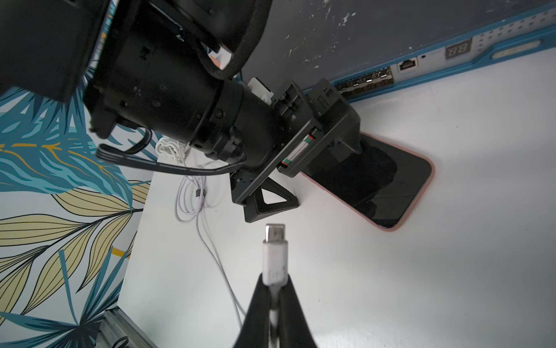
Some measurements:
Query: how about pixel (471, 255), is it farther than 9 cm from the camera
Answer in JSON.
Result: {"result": true}
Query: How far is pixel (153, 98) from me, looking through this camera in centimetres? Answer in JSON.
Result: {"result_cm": 11.4}
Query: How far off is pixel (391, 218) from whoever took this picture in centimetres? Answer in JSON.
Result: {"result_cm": 18.0}
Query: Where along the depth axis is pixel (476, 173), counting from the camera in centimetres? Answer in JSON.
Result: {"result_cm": 15.9}
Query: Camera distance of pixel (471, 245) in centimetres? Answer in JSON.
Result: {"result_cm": 15.0}
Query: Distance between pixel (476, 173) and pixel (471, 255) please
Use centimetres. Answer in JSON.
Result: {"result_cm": 6.1}
